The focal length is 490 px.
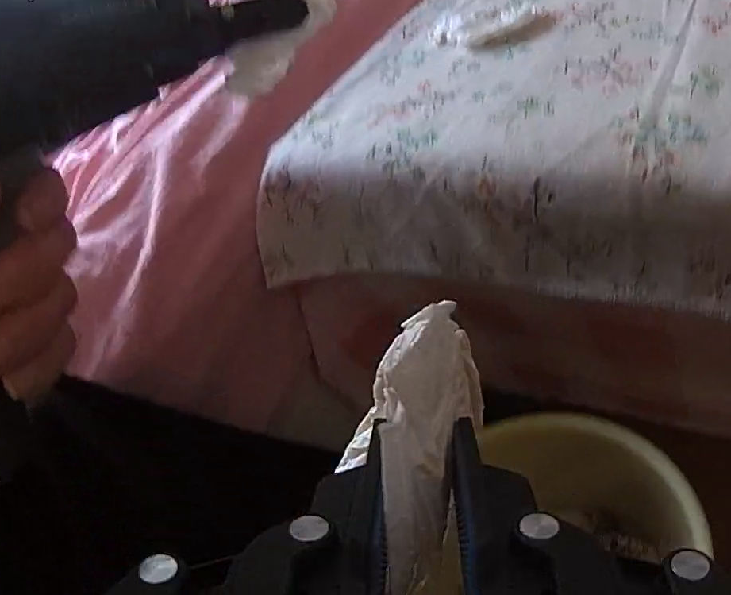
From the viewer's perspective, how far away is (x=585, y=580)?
58 millimetres

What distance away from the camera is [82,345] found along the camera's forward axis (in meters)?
0.30

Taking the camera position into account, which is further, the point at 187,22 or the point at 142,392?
the point at 142,392

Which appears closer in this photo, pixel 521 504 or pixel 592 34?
pixel 521 504

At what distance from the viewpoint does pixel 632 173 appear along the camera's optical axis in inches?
6.30

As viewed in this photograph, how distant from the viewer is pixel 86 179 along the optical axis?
1.620ft

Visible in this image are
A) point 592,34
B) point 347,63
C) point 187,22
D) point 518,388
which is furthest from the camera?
point 518,388

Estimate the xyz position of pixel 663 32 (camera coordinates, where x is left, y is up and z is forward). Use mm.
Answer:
(-164, 154, 210)

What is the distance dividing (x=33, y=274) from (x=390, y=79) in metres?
0.26

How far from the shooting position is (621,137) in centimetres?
17.2

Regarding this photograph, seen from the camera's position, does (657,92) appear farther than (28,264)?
Yes

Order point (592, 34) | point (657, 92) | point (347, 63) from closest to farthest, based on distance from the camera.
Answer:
point (657, 92)
point (592, 34)
point (347, 63)

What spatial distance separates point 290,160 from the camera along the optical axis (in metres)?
0.30

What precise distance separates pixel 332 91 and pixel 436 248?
16.8cm

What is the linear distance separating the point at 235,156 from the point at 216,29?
7.80 inches

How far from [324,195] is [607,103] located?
0.17 m

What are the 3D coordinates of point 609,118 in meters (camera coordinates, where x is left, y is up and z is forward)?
(-0.104, 0.079, 0.184)

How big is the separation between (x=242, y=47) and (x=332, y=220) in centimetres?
14.7

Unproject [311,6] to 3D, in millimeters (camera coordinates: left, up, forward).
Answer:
(25, 117, 172)

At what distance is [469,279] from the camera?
0.26 m

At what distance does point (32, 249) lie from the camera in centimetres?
13.4

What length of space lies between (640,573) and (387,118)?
0.855 ft

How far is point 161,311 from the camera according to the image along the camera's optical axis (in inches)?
12.13
